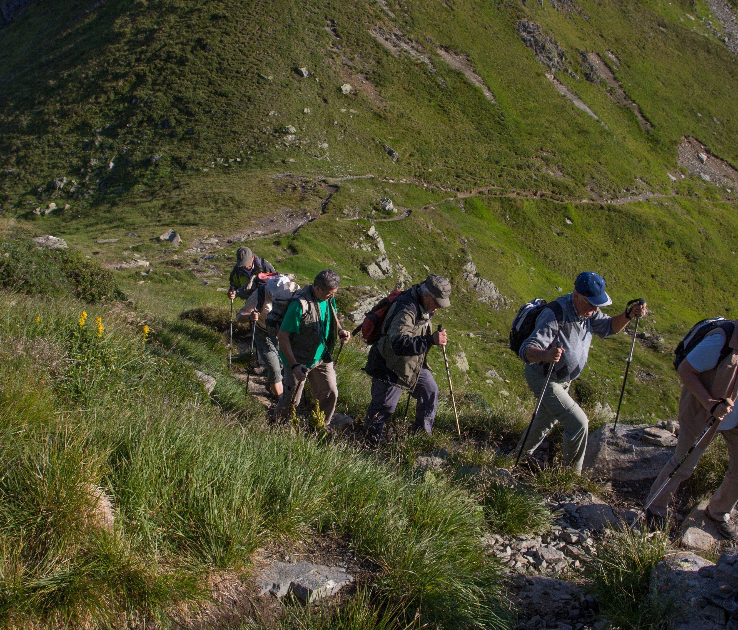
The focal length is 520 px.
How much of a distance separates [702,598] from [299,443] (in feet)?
10.7

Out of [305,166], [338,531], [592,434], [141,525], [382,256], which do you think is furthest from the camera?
[305,166]

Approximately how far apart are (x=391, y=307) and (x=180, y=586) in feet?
11.9

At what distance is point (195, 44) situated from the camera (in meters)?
45.7

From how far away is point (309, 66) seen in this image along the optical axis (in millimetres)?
46365

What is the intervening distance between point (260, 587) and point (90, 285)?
29.2ft

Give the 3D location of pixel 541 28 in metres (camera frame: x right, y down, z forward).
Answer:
(22.83, -37.83, 68.20)

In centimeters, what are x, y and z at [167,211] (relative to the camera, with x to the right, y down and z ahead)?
(-1107, -573, 2953)

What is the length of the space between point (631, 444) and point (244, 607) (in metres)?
4.98

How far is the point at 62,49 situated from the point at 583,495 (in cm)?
6128

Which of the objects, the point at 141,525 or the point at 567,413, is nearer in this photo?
the point at 141,525

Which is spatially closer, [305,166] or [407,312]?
[407,312]

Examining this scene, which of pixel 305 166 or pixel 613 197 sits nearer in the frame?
pixel 305 166

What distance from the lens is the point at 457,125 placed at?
50955mm

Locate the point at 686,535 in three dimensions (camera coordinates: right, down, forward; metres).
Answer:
(2.94, 2.04, 4.65)

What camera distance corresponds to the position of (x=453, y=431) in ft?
23.3

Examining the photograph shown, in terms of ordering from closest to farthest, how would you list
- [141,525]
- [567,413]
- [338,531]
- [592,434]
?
[141,525] → [338,531] → [567,413] → [592,434]

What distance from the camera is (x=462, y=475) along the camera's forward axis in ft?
17.6

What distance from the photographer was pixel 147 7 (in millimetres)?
51153

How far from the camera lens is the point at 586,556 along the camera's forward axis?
14.5ft

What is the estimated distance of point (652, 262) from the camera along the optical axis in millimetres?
45982

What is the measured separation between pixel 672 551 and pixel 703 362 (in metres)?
1.65

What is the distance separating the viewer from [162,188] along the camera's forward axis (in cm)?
3397
